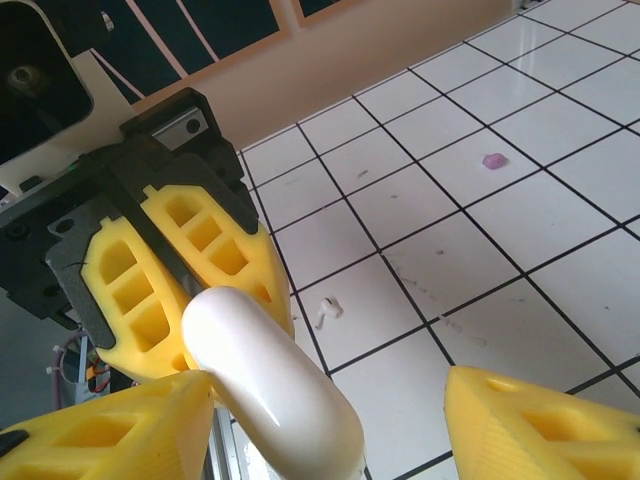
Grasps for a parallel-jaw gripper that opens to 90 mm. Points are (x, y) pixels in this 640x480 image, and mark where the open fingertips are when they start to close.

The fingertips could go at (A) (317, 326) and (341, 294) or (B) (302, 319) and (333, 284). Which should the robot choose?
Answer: A

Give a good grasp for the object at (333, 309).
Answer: [[320, 324], [341, 297]]

